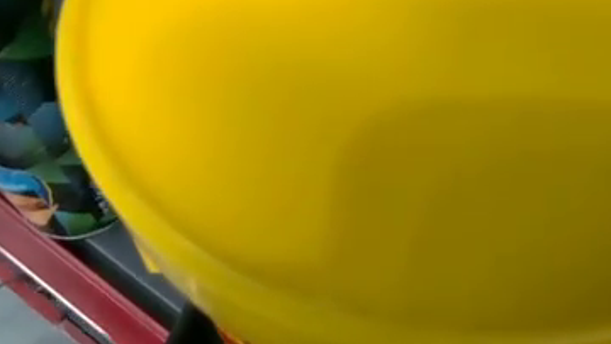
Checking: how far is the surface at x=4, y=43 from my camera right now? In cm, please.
about 19.3 cm
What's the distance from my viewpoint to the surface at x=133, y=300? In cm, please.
about 27.6 cm
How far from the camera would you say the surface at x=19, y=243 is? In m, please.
about 0.298 m
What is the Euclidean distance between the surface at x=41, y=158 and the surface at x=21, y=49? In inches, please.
about 2.1 in
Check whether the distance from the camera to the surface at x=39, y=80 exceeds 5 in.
yes
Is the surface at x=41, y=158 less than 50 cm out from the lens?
yes
